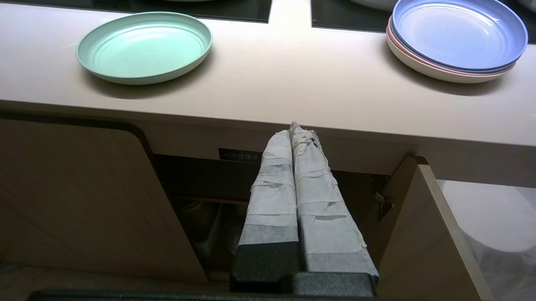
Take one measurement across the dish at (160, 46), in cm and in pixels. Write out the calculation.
Actual span ≈ 19.2 cm
Endpoints: (77, 59), (213, 38)
Span in the image = sqrt((213 - 77)^2 + (59 - 38)^2) = 138 px
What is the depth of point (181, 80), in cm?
38.6
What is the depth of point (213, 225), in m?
0.85
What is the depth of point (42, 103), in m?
0.34
